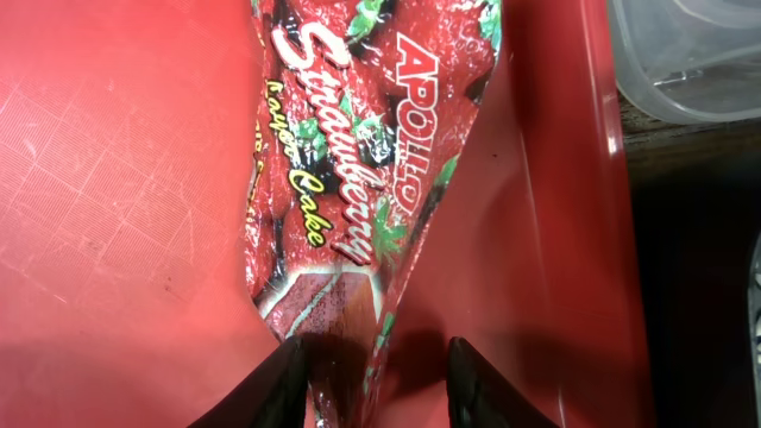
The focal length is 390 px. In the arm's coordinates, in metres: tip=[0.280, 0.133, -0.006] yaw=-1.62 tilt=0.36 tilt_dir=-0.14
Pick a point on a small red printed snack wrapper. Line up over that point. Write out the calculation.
Small red printed snack wrapper: pixel (378, 64)
Spot straight below the gripper: (375, 354)
Gap right in the picture ≈ 0.000 m
Gap up in the picture ≈ 0.063 m
Picture right, in the arm's axes = (cos(yaw), sin(yaw)) = (cos(-1.62), sin(-1.62)) = (-0.049, -0.999)
Picture up, in the arm's axes = (-sin(yaw), cos(yaw)) = (0.999, -0.049)
Move = gap right × picture right + gap up × picture up = 0.000 × (-0.049, -0.999) + 0.063 × (0.999, -0.049) = (0.063, -0.003) m
Target = tip + move = (0.280, 0.133) + (0.063, -0.003) = (0.343, 0.130) m
Distance to move = √(0.063² + (-0.003)²) = 0.063 m
Already lined up (within 0.02 m)? 0.063 ≥ 0.02, so no
